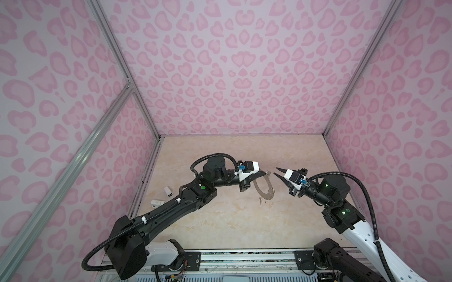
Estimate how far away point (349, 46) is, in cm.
84.2
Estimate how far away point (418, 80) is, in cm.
65.4
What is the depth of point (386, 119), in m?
0.79
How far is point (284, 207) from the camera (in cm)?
90.5
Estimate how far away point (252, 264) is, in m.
0.74
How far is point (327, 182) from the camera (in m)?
0.51
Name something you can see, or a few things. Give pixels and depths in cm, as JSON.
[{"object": "aluminium front base rail", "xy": [265, 261], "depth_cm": 76.3}]
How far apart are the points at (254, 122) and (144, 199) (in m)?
0.81
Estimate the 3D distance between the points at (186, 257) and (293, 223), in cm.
51.2
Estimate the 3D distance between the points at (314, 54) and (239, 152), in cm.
66.6
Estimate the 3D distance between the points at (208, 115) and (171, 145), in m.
0.33
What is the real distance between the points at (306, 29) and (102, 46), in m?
0.90
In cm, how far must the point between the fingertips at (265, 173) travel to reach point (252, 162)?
12.3
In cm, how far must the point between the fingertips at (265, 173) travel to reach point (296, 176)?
14.4
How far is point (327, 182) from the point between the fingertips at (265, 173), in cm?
20.8
